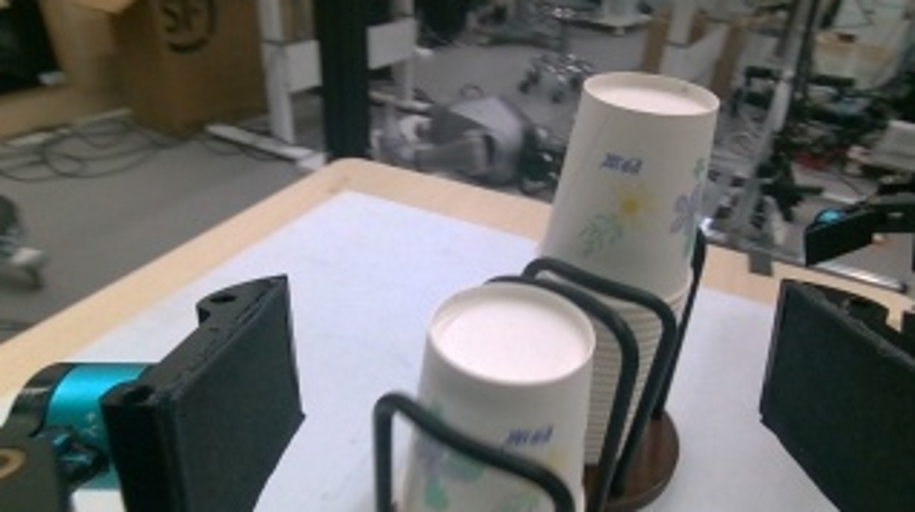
How wide does the top cup at pixel (625, 211) measure in inches?
~2.2 inches
How long is the top cup at pixel (625, 211) in actual size in inches?
~3.5 inches
Camera distance of the top cup at pixel (625, 211) in inches?
~9.6 inches
